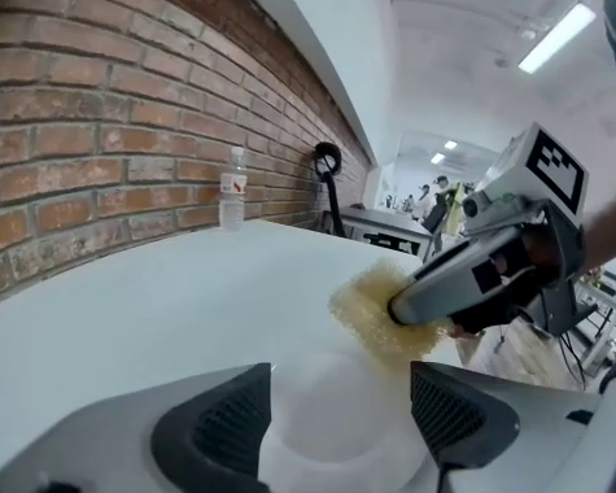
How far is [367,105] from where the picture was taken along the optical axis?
129.3 cm

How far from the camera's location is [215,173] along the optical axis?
54.3 cm

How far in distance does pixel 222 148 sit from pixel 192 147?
4.00 inches

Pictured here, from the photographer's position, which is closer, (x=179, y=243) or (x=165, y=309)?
(x=165, y=309)

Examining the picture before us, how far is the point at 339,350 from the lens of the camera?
17.4 cm

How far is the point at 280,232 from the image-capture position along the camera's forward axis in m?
0.612

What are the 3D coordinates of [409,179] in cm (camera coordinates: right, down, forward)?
(242.2, -171.3, 435.7)

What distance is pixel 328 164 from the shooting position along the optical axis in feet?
3.563

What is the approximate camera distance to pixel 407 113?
2.537m

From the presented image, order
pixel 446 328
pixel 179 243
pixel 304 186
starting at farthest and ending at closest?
pixel 304 186
pixel 179 243
pixel 446 328

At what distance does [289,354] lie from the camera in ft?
0.549

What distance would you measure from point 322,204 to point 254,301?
3.978 ft

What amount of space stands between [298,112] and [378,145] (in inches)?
67.63

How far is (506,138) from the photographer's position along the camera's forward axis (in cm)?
192.9

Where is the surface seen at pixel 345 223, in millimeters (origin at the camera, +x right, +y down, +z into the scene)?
(273, -171, 1433)

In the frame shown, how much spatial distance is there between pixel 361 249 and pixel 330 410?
46.7 cm

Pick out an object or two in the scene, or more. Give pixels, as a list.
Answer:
- clear bottle [232, 188]
- brick wall [73, 134]

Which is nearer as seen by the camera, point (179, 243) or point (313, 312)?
point (313, 312)
